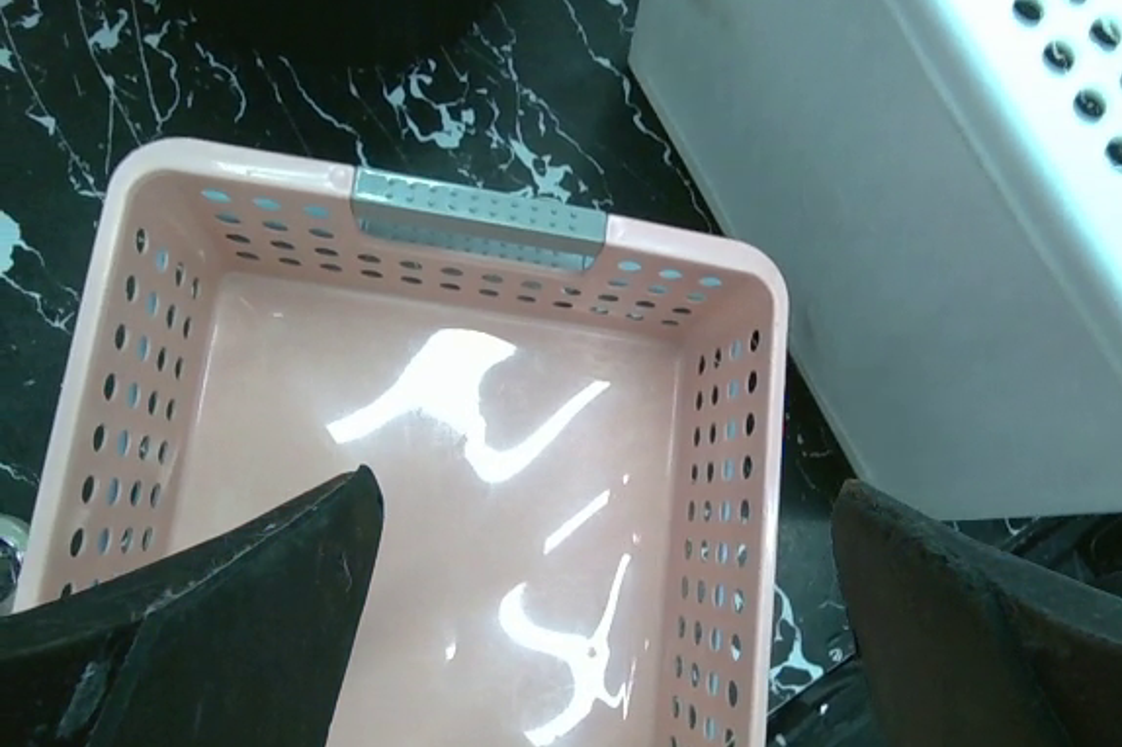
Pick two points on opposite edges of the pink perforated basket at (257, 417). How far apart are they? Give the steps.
Real size: about 21.2 cm
Edge pixels: (44, 468), (772, 589)
Size in pixels = sqrt((772 - 44)^2 + (589 - 468)^2) = 738 px
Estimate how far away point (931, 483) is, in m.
0.317
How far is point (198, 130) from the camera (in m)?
0.337
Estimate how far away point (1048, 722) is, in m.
0.075
